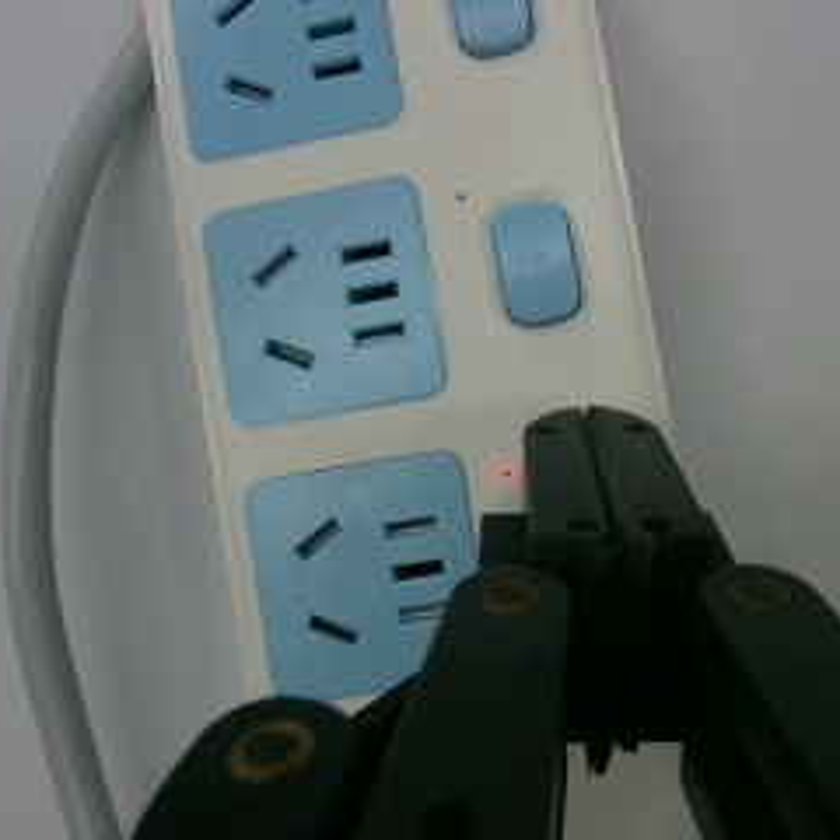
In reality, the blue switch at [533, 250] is 11 millimeters wide.
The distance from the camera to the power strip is 115 millimeters.
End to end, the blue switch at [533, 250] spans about 18 millimeters.
